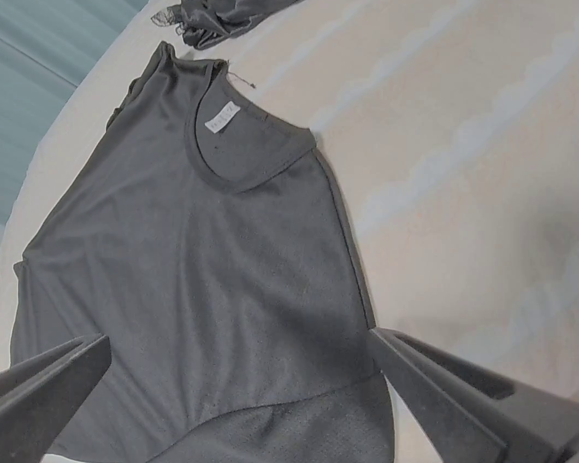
### How far does the camera sit from point (x=361, y=203), in m?
Looks like 0.149 metres.

### distance from camera to point (x=302, y=369), in m?
Estimated at 0.130 metres.

### Give me the range from the camera to point (x=198, y=18). Use m.
Around 0.284 metres.

